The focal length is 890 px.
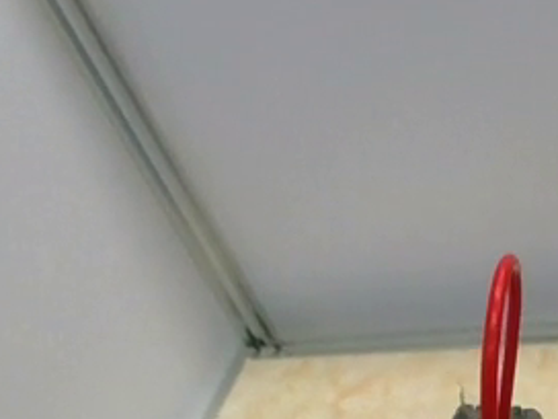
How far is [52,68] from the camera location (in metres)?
0.972

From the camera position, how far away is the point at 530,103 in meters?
0.843

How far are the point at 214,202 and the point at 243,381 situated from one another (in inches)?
8.41

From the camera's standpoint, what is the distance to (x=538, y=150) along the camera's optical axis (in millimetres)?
870

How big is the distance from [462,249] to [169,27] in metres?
0.377

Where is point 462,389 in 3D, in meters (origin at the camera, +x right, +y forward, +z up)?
(0.192, 0.921, -0.190)

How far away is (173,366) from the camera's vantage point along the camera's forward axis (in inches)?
41.63

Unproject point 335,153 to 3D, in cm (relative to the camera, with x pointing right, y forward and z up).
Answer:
(6.2, 97.0, 5.9)

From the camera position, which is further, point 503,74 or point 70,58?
point 70,58

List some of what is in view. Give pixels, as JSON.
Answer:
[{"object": "red cable", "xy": [499, 339]}]

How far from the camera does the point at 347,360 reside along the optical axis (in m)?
1.041

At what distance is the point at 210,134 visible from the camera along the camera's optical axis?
3.353 ft

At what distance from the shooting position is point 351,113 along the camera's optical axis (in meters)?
0.933

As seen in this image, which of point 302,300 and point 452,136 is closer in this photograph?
point 452,136

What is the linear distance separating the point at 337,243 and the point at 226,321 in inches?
7.74

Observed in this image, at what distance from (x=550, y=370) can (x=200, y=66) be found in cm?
47.8

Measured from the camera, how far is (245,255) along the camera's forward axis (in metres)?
1.116

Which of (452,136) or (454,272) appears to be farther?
(454,272)
